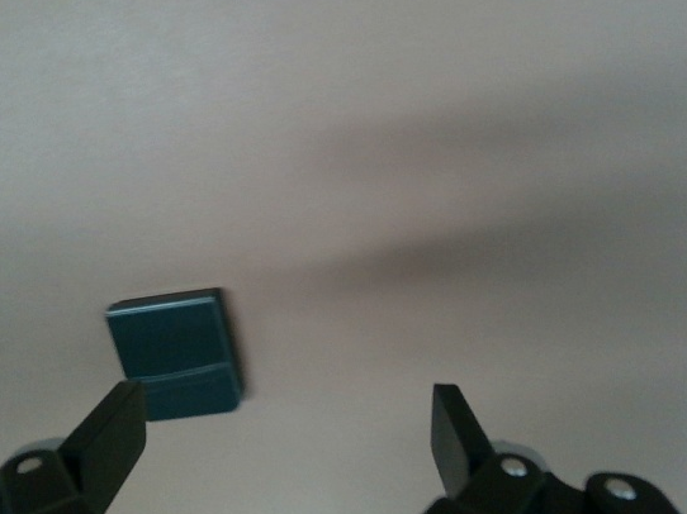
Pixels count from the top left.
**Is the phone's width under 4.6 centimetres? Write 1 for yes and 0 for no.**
0

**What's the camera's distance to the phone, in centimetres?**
30.5

